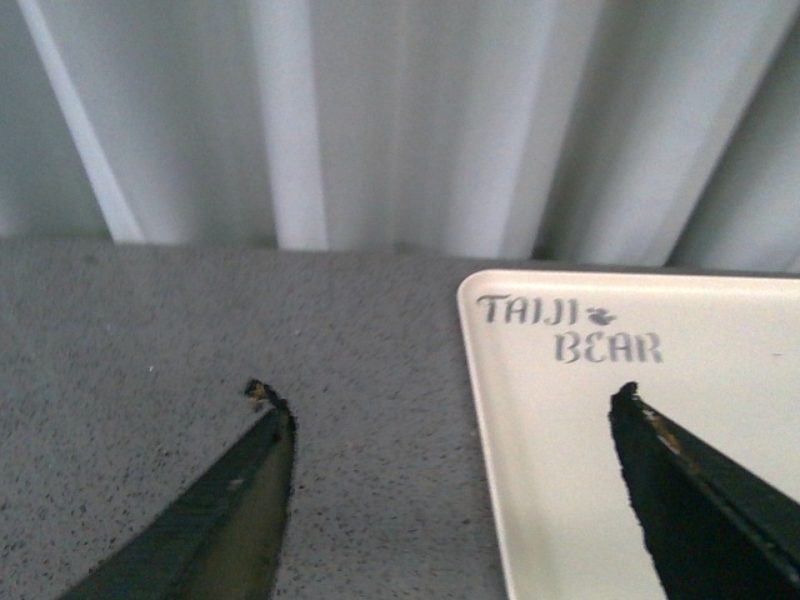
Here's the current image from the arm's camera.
### Say how far the tool tip is from the plate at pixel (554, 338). Use m. Digits only.
0.317

